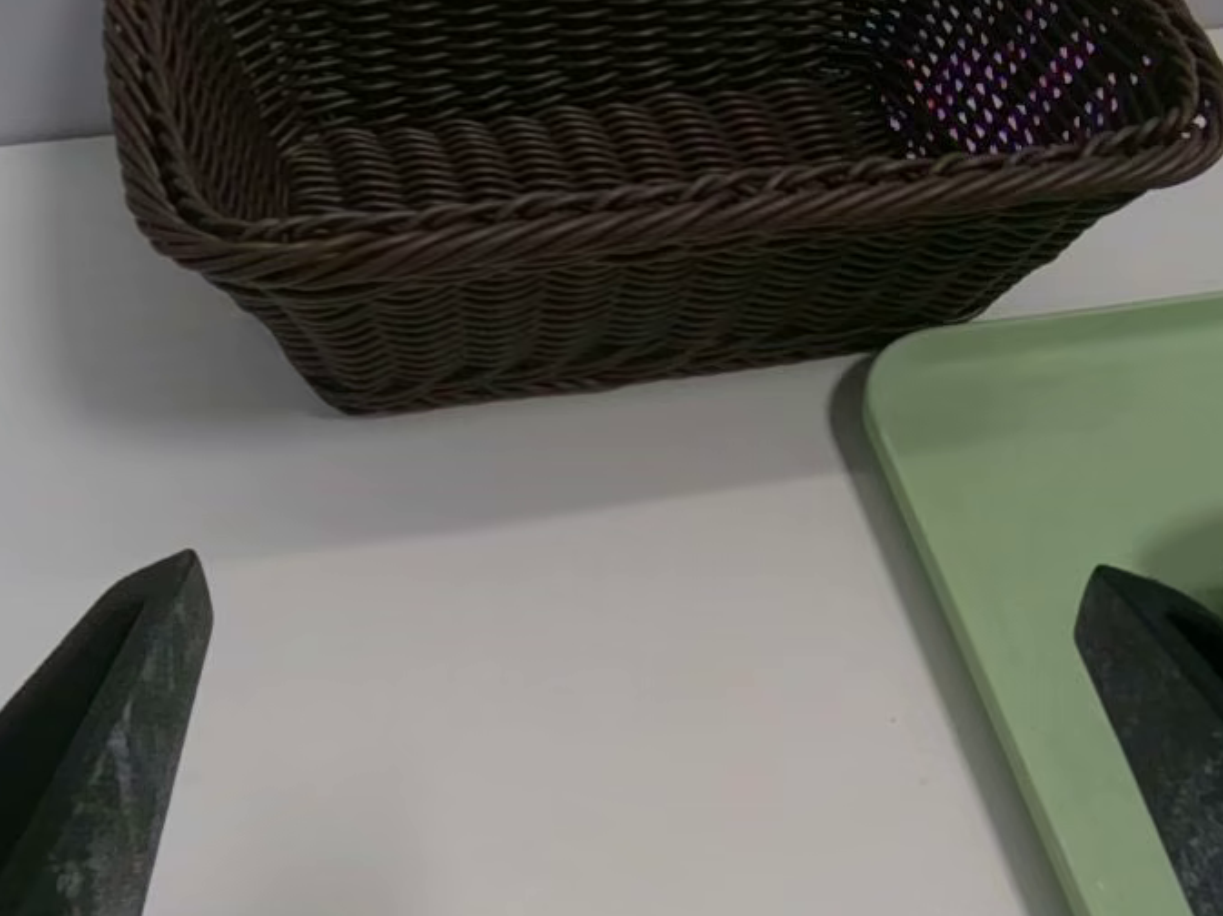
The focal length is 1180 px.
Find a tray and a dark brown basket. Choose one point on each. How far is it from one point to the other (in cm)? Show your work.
Tray: pixel (1087, 437), depth ≈ 37.8 cm
Dark brown basket: pixel (627, 200), depth ≈ 28.7 cm
Gap in the image plane ≈ 16.1 cm
Depth gap = 37.8 - 28.7 = 9.1 cm
Straight-line distance = sqrt(gap in the image plane^2 + depth gap^2) = sqrt(16.1^2 + 9.1^2) = 18.5 cm
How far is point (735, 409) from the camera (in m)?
0.385
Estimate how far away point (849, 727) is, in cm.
32.4
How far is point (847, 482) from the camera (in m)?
0.370
